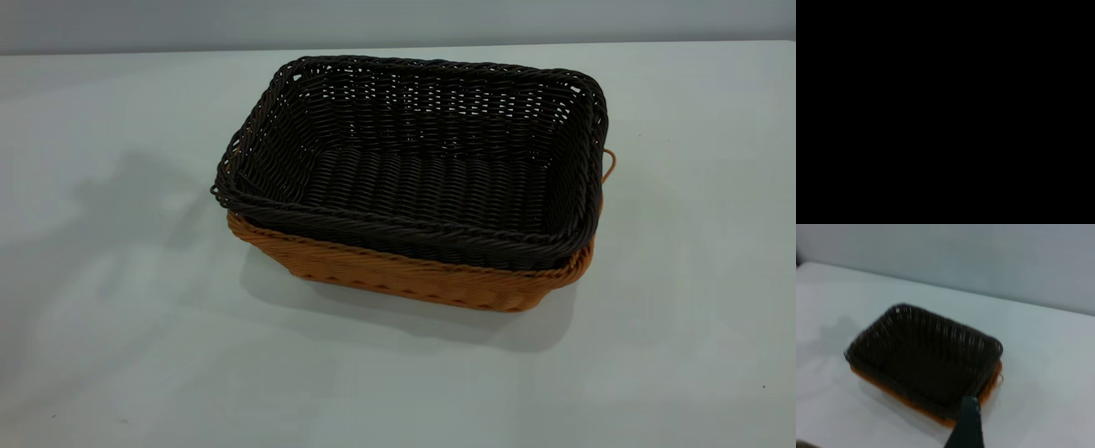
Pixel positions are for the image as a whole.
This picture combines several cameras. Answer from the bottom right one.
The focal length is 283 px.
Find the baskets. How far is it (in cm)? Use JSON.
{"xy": [922, 359], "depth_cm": 70.2}
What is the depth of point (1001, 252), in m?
0.76
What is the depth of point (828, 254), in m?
1.01
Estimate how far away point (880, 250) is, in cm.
91.0
